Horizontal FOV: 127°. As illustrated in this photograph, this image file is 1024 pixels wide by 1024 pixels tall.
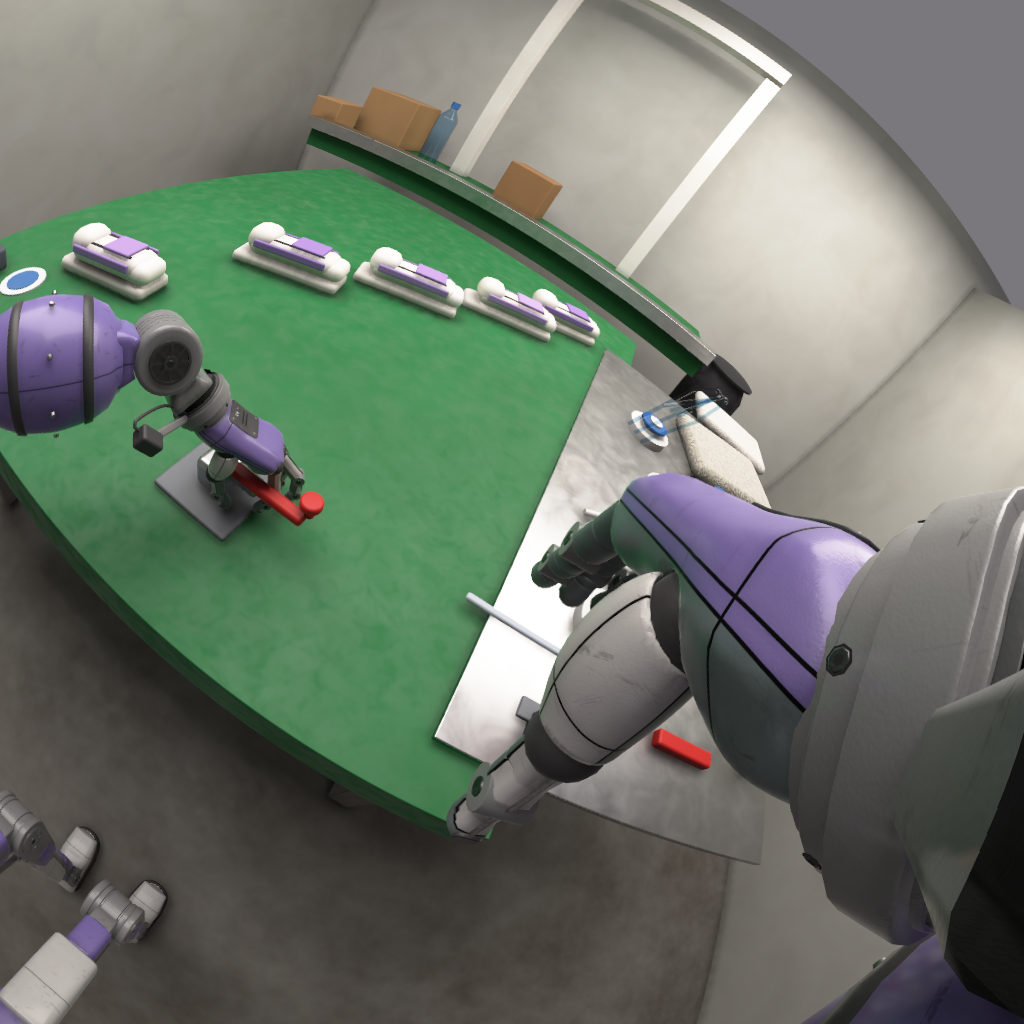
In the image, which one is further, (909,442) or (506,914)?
(909,442)

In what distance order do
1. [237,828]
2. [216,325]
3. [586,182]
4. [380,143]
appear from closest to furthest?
1. [216,325]
2. [237,828]
3. [380,143]
4. [586,182]

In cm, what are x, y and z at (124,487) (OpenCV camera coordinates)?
(-47.8, -3.0, 42.7)

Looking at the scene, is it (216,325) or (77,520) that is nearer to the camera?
(77,520)

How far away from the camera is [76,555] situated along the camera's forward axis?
1.198 ft

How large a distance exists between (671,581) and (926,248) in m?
3.12

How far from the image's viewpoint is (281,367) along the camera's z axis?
26.83 inches

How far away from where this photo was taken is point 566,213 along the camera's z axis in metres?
2.21

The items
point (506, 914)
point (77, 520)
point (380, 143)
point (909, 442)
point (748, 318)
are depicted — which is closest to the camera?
point (77, 520)

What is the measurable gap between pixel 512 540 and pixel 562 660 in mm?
620

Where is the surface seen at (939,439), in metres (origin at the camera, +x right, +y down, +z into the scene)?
(2.073, -0.352, 1.533)

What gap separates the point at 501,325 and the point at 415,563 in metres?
0.82

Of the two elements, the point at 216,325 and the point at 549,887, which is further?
the point at 549,887

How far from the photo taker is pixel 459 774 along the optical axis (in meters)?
0.46

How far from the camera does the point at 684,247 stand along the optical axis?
6.985ft

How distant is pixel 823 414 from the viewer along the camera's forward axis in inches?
94.32

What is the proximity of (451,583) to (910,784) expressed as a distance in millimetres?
604

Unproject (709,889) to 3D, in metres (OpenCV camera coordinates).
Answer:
(0.758, 1.449, 1.234)

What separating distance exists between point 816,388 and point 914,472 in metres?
0.90

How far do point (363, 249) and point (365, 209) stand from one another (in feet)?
1.28

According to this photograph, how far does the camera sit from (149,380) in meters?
0.30

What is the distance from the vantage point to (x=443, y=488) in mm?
709

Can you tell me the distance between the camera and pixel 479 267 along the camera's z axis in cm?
139.6
